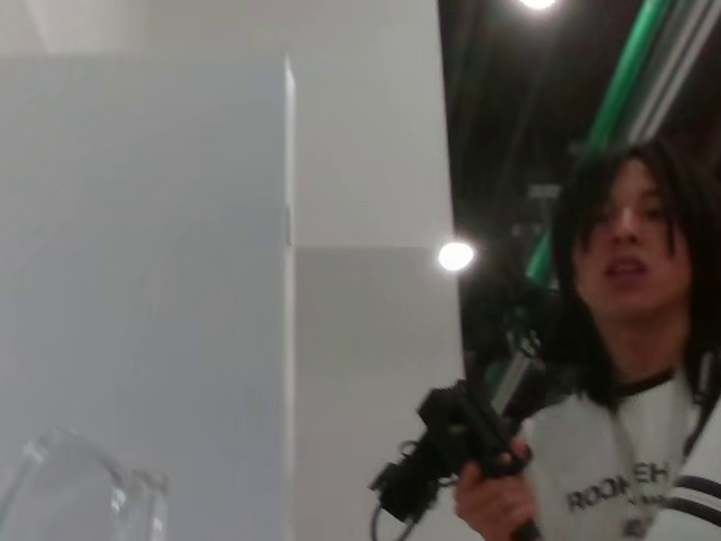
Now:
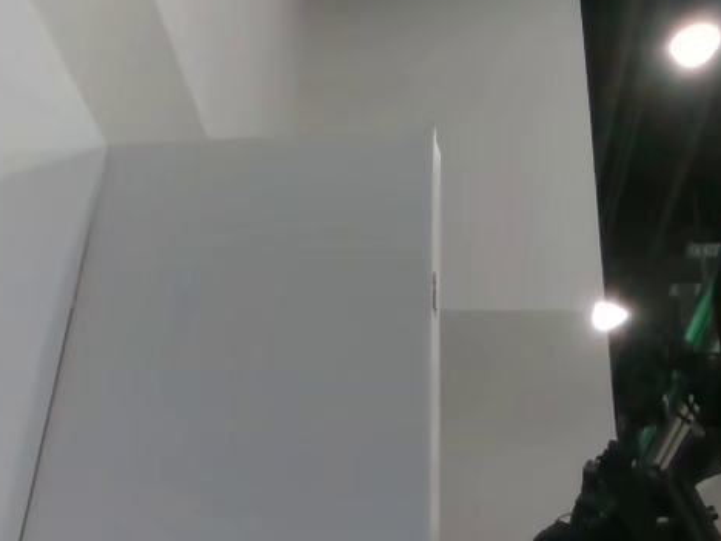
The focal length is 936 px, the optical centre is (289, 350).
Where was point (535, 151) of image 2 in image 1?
[388, 88]
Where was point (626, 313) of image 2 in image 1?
[472, 253]
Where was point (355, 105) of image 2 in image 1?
[208, 32]
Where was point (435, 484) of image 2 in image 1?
[289, 418]
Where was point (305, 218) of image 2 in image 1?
[154, 143]
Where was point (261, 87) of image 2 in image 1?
[108, 7]
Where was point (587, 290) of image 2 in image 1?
[437, 228]
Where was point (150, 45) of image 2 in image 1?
out of view
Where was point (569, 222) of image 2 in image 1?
[420, 160]
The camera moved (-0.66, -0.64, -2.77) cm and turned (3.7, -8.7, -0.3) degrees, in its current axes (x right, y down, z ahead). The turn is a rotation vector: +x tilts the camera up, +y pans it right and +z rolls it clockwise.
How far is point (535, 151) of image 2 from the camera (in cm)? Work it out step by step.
Same point in image 1: (388, 88)
Lens distortion: small
Corrected for the turn = (388, 88) rotated by (-3.7, 8.7, 0.3) degrees = (534, 147)
Parallax in y = 147 - 151 = -4 px, too small to triangulate
Estimated depth ≈ 229.6 cm
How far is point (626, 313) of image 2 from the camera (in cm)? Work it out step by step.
Same point in image 1: (472, 253)
Lens distortion: small
Corrected for the turn = (472, 253) rotated by (-3.7, 8.7, 0.3) degrees = (624, 312)
Parallax in x = 624 - 626 = -2 px, too small to triangulate
Estimated depth ≈ 486.7 cm
